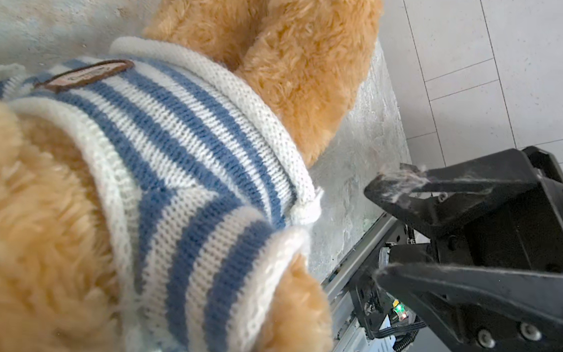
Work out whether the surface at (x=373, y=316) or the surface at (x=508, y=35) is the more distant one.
the surface at (x=508, y=35)
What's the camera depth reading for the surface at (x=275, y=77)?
140 mm
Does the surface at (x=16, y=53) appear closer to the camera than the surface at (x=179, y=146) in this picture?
no
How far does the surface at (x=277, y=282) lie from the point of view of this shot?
79 mm
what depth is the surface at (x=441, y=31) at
641 mm
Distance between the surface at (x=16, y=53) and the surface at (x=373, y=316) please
402 mm
